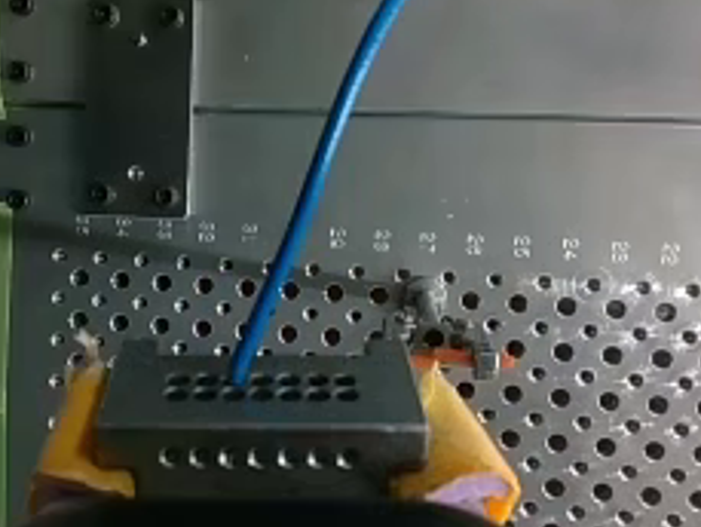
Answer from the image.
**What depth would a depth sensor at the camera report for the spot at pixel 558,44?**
~40.4cm

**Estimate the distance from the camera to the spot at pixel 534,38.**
~40.4cm

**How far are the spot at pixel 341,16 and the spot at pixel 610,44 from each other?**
~11.4cm

